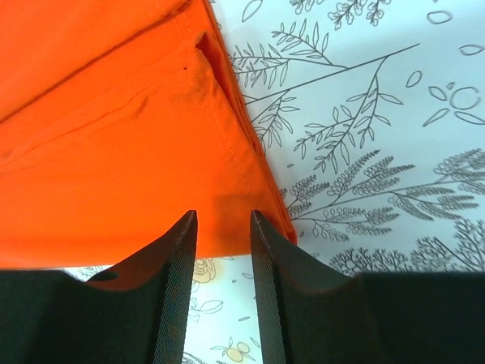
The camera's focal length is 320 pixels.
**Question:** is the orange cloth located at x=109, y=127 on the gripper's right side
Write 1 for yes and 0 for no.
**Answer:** 0

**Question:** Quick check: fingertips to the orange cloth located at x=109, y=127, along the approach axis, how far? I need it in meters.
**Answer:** 0.060 meters

